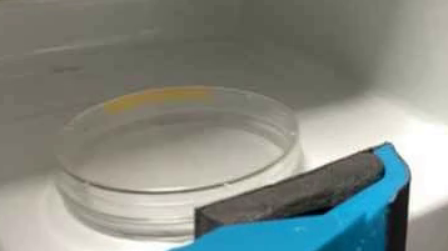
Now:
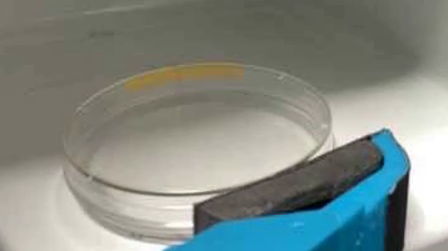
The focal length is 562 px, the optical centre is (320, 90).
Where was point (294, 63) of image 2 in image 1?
[256, 88]
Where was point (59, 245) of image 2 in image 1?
[56, 247]
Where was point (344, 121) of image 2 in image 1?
[309, 134]
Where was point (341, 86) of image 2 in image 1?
[301, 106]
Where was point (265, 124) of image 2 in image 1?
[237, 138]
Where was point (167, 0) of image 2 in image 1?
[130, 36]
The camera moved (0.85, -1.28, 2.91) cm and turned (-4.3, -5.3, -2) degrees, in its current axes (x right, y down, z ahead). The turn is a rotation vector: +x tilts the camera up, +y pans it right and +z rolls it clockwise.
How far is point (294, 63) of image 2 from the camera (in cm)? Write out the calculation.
Same point in image 1: (256, 88)
Lens distortion: small
With the camera's turn undone = (256, 88) rotated by (4.3, 5.3, 2) degrees = (309, 45)
Parallax in y = 45 − 63 = -18 px
Pixels from centre = 45 − 90 = -45 px
Depth = (focal length × move down − pixels from centre × move ahead) ÷ parallax = (562 × (-1.28) − (-45) × 2.91) ÷ (-18) = (-719.36 − (-130.95)) ÷ (-18) = -588.41 ÷ (-18) = 32.7 cm
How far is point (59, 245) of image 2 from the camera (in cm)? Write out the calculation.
Same point in image 1: (56, 247)
Lens distortion: small
With the camera's turn undone = (56, 247) rotated by (4.3, 5.3, 2) degrees = (117, 190)
Parallax in x = 117 − 59 = 58 px
Pixels from centre = 117 − 320 = -203 px
Depth = (focal length × move right − pixels from centre × move ahead) ÷ parallax = (562 × 0.85 − (-203) × 2.91) ÷ 58 = (477.7 − (-590.73)) ÷ 58 = 1068.43 ÷ 58 = 18.4 cm
